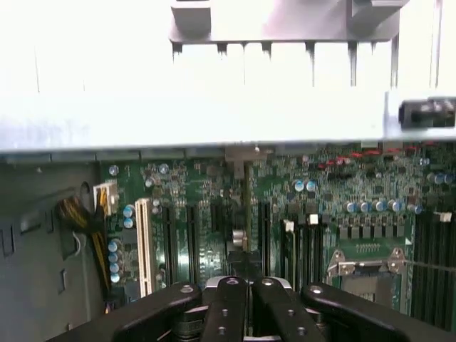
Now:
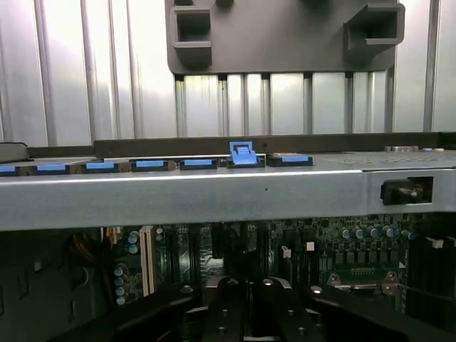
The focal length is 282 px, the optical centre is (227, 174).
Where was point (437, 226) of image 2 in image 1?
[444, 200]
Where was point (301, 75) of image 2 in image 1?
[303, 45]
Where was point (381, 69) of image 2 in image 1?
[385, 38]
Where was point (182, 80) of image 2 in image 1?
[180, 50]
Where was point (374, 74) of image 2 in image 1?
[378, 44]
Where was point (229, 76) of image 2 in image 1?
[228, 46]
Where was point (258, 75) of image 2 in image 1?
[259, 45]
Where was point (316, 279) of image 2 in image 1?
[320, 256]
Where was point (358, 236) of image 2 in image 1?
[363, 210]
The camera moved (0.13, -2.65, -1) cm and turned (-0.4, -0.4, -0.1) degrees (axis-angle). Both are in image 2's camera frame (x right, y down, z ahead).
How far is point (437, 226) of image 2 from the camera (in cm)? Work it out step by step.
Same point in image 1: (444, 200)
Lens distortion: small
Corrected for the turn = (444, 200) rotated by (0.4, 0.4, 0.1) degrees = (447, 199)
Disparity in y = 199 - 226 = -27 px
Pixels from centre = 199 - 174 = 25 px
Depth = (focal length * move down - pixels from centre * move ahead) / disparity = (282 * (-2.65) - 25 * (-1)) / (-27) = (-747.3 - (-25)) / (-27) = -722.3 / (-27) = 26.8 cm
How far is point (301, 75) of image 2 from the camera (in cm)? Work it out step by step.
Same point in image 1: (303, 45)
Lens distortion: small
Corrected for the turn = (303, 45) rotated by (0.4, 0.4, 0.1) degrees = (306, 42)
Disparity in y = 42 - 75 = -33 px
Pixels from centre = 42 - 174 = -132 px
Depth = (focal length * move down - pixels from centre * move ahead) / disparity = (282 * (-2.65) - (-132) * (-1)) / (-33) = (-747.3 - 132) / (-33) = -879.3 / (-33) = 26.6 cm
